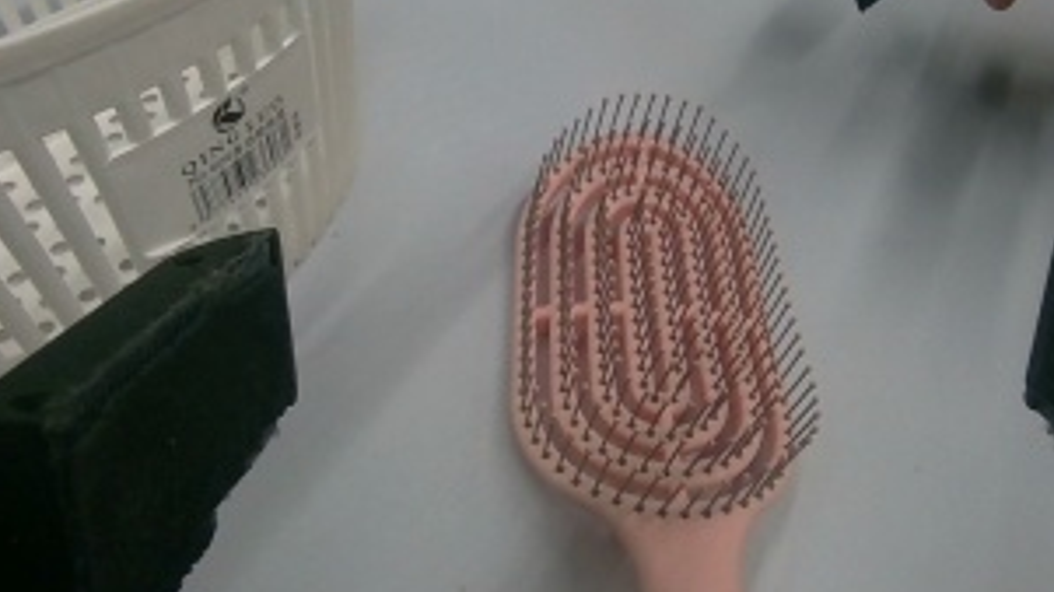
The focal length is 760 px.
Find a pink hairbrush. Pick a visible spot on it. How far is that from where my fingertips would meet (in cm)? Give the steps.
Where the fingertips would meet: at (656, 257), depth ~ 11.4 cm
Pink hairbrush: at (667, 404), depth ~ 18.5 cm
Forward = object depth - fingertip depth = 18.5 - 11.4 = 7.1 cm
Right of the fingertips ~ 0.9 cm
Down from the fingertips ~ 4.0 cm
Straight-line distance = sqrt(forward**2 + right**2 + down**2) = sqrt(7.1**2 + 0.9**2 + 4.0**2) = 8.2 cm
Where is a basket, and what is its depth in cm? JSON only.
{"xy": [103, 92], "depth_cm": 12.4}
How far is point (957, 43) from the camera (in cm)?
34.2
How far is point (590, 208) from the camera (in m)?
0.23
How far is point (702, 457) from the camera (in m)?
0.18
